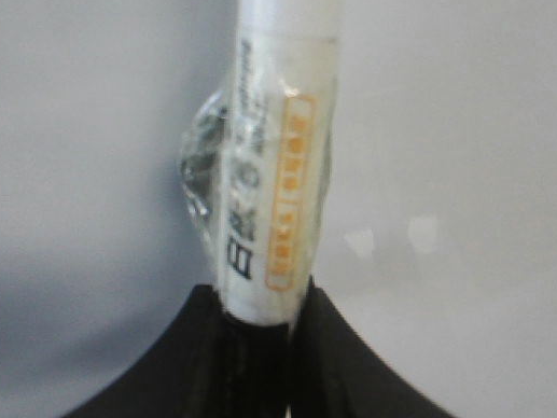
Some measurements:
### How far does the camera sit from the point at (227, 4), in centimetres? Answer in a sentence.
The distance between the lens and the point at (227, 4) is 12 centimetres.

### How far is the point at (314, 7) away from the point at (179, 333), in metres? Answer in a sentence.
The distance from the point at (314, 7) to the point at (179, 333) is 0.06 metres.

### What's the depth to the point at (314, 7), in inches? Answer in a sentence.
The camera sees the point at (314, 7) at a depth of 3 inches.

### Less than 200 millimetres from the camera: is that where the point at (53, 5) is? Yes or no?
yes

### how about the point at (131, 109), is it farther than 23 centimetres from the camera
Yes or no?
no

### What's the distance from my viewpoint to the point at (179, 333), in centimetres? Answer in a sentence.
In camera coordinates, the point at (179, 333) has a depth of 9 centimetres.

